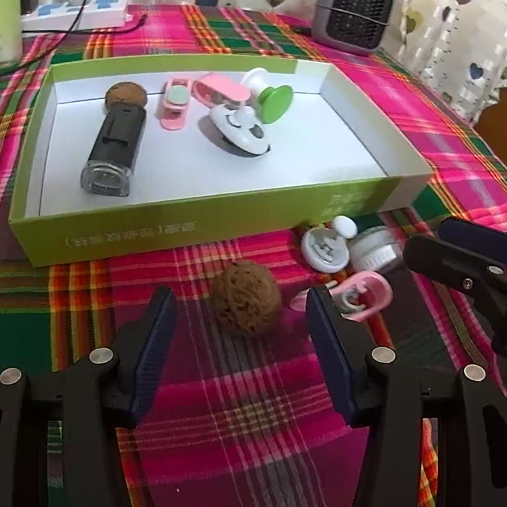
**Which is the closer of the two, the dark bottle or the brown ball? Reply in plain English.**
Going with the brown ball.

**What's the actual width across the brown ball? Reply in plain English.**
1.1 inches

